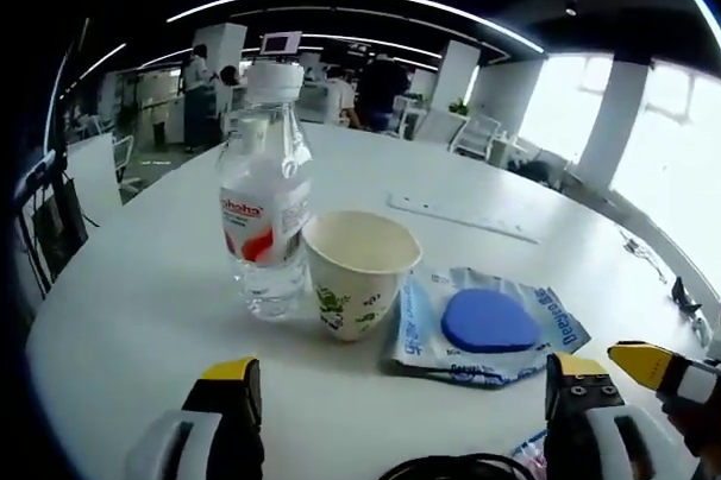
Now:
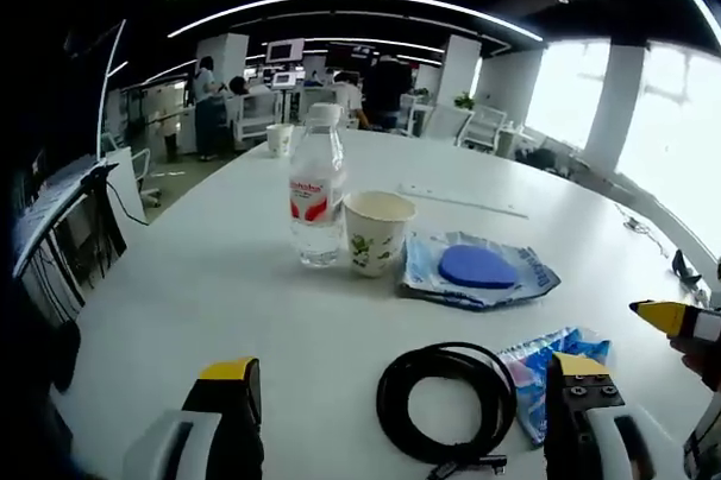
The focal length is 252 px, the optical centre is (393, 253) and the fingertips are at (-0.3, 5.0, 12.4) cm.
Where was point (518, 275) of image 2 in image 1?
[539, 329]
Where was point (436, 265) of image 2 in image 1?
[438, 321]
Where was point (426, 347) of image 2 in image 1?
[429, 457]
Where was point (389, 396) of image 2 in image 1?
out of view
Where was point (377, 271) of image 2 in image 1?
[356, 334]
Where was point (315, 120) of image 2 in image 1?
[263, 92]
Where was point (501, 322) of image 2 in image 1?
[521, 401]
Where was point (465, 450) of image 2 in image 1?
out of view
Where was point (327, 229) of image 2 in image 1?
[280, 272]
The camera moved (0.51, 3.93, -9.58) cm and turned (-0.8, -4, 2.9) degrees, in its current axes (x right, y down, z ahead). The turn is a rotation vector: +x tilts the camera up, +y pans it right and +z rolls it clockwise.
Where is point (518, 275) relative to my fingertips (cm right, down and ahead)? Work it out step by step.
Match in image 1: (539, 329)
Lens distortion: too large to triangulate
Depth by eye ≈ 31.2 cm
Right of the camera ≈ 16.8 cm
Down from the camera ≈ 3.0 cm
Offset = (right, down, depth) − fingertips = (16.8, 3.0, 31.2) − (-0.3, 5.0, 12.4) = (17.1, -2.0, 18.8) cm
Is that point where the fingertips would close? no
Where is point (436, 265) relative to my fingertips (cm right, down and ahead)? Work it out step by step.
Match in image 1: (438, 321)
Lens distortion: small
With the camera's turn undone = (438, 321) rotated by (0.8, 4, -2.9) degrees = (460, 315)
Parallax in y = 315 − 265 = 50 px
Pixels from centre = 315 − 253 = 62 px
Depth = (focal length × move down − pixels from centre × move ahead) ÷ parallax = (252 × 3.93 − 62 × (-9.58)) ÷ 50 = (990.36 − (-593.96)) ÷ 50 = 1584.32 ÷ 50 = 31.7 cm
Right of the camera = (x − centre x) × depth ÷ focal length = (436 − 393) × 31.7 ÷ 252 = 5.4 cm
Down from the camera = (y − centre y) × depth ÷ focal length = (265 − 253) × 31.7 ÷ 252 = 1.5 cm
Offset = (right, down, depth) − fingertips = (5.4, 1.5, 31.7) − (-0.3, 5.0, 12.4) = (5.7, -3.5, 19.3) cm
Is that point where the fingertips would close? no
